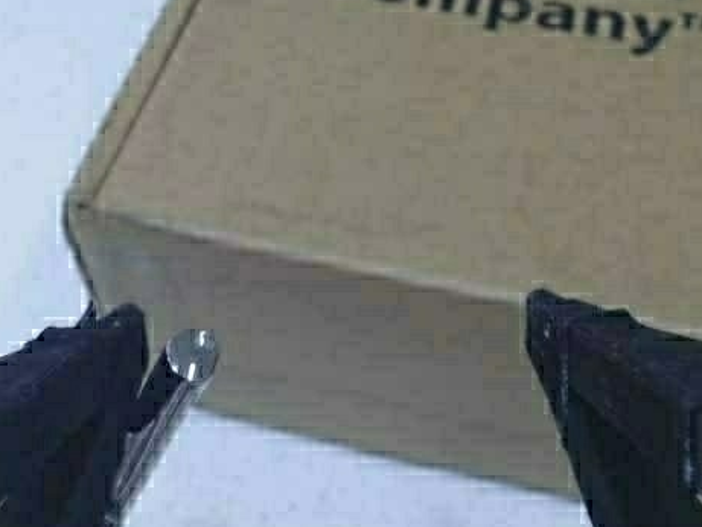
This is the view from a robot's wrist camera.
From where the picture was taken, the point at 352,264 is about 31.4 cm away.
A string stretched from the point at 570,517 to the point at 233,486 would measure 14.3 cm.
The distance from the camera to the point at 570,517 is 40.4 cm.
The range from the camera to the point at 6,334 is 45.7 cm.
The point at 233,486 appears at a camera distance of 41.7 cm.
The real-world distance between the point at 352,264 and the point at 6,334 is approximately 21.7 cm.
